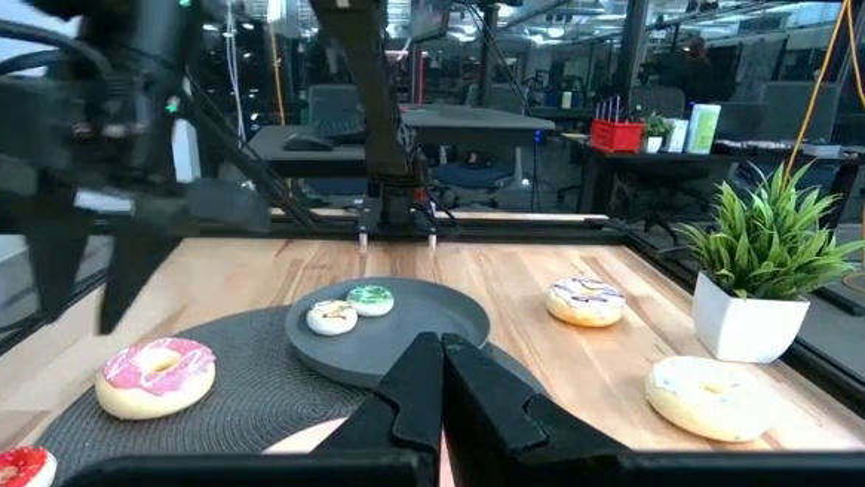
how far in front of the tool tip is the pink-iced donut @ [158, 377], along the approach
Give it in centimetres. 20.8
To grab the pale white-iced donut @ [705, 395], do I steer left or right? right
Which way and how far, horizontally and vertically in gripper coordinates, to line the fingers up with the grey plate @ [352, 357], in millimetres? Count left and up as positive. 51, -168
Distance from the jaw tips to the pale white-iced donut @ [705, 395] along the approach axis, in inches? 8.1
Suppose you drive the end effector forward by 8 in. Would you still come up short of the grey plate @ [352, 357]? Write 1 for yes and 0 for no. 1
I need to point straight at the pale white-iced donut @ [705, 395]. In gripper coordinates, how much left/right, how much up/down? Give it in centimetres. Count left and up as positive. -21.9, -15.8
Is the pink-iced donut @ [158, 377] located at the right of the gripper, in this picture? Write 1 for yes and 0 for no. 0
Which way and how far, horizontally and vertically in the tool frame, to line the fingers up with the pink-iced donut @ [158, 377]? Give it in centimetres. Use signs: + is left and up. 18.8, -14.5
